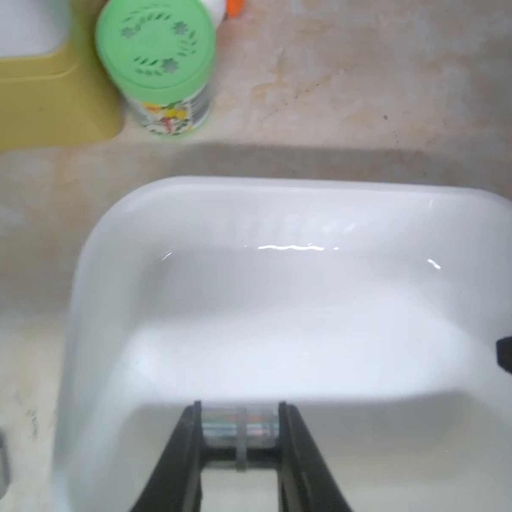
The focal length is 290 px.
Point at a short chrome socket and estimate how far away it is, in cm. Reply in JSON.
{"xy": [225, 432], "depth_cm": 7.6}
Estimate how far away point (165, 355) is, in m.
0.187
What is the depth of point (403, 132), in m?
0.227
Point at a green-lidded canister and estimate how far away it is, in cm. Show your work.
Location: (156, 58)
Opposite edges: (105, 67), (213, 67)
Size in the image = 213 - 105 = 108 px
Actual size ≈ 6.0 cm
Distance from the camera = focal length × actual size / size in the image = 290 × 6.0 / 108 = 16.1 cm
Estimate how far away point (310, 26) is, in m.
0.236
